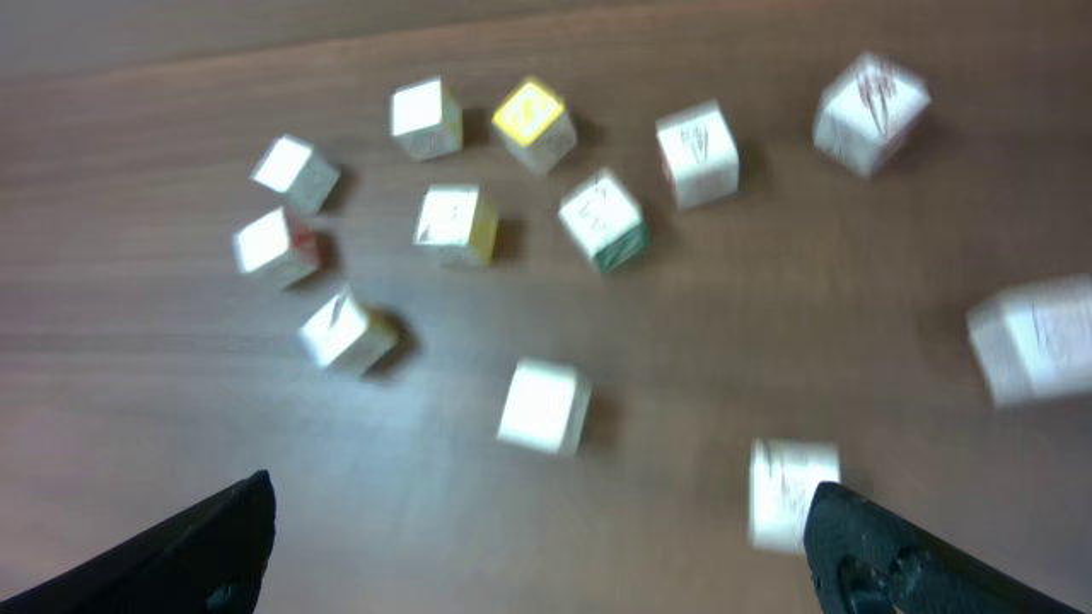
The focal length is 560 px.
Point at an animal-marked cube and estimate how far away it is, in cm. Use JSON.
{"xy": [874, 103], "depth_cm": 23.5}
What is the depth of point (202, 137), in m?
0.406
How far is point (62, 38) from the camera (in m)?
0.443
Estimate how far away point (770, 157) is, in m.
0.273
